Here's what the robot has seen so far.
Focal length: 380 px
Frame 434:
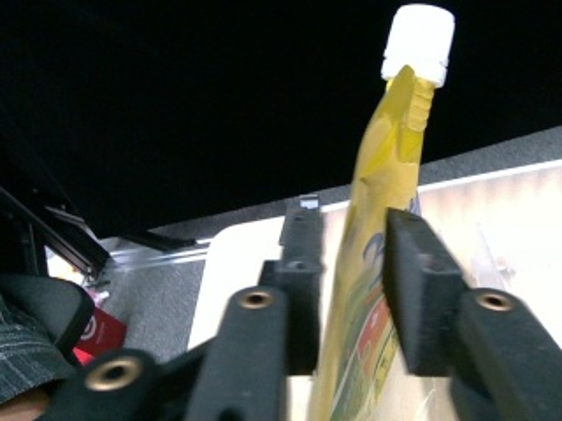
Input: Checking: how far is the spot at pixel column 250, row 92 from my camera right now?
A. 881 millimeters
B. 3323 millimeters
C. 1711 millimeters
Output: A
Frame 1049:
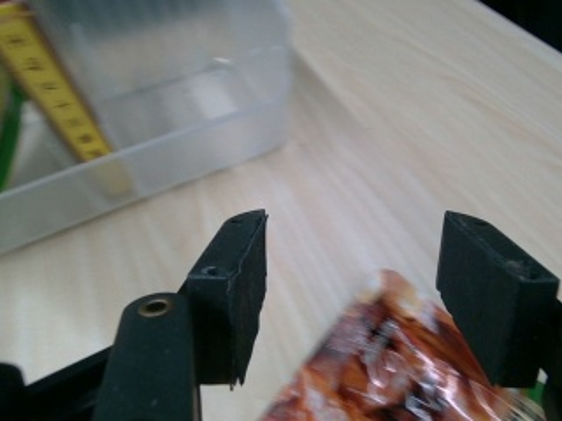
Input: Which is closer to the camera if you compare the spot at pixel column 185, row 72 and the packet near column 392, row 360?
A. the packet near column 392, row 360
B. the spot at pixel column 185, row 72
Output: A
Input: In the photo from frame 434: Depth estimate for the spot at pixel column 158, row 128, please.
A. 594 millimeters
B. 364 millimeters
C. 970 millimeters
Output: C
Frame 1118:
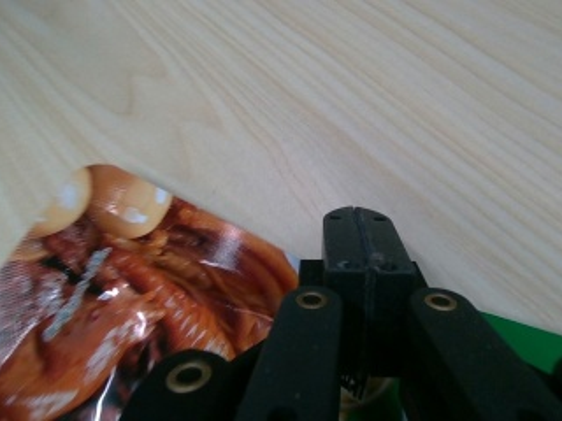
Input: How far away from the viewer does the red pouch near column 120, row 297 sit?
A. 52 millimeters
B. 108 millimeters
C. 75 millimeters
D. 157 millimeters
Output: B
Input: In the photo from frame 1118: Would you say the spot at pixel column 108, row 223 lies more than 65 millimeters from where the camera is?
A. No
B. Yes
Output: B
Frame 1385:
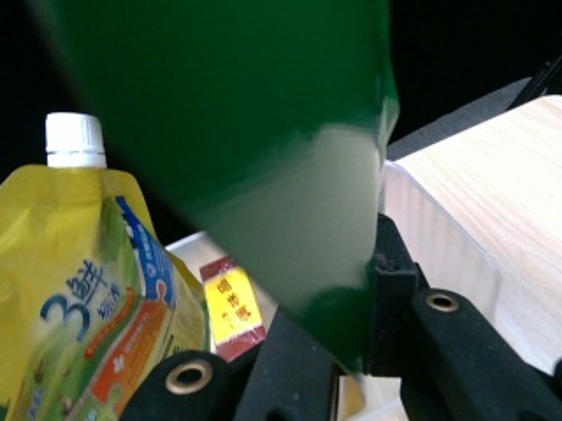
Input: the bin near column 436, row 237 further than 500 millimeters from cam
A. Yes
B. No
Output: B
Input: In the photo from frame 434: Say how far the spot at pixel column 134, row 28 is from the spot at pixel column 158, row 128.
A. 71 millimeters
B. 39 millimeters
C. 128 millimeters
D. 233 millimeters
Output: D
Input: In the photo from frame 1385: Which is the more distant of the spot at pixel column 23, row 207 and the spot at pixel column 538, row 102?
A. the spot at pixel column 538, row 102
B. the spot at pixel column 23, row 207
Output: A
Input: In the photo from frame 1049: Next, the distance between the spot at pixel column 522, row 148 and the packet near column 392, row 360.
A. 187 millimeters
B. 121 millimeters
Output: A
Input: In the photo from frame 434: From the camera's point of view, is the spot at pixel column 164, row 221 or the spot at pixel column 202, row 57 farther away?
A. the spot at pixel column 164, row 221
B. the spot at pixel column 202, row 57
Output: A
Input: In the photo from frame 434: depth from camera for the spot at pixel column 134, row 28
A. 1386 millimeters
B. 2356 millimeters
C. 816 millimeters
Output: C
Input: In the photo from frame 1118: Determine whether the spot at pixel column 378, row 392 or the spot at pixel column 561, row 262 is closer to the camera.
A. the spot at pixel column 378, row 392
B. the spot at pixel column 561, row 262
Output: A
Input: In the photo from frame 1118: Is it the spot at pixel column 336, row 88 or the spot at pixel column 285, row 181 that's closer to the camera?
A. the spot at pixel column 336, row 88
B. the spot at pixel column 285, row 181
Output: B
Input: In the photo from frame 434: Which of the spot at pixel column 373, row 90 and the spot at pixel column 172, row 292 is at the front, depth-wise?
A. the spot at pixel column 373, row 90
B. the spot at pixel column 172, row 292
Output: A
